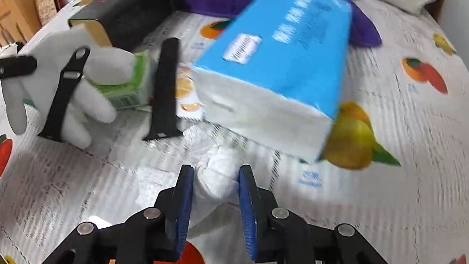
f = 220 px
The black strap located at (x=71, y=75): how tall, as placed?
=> 5.2 cm.
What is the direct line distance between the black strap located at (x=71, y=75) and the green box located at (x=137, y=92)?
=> 5.9 cm.
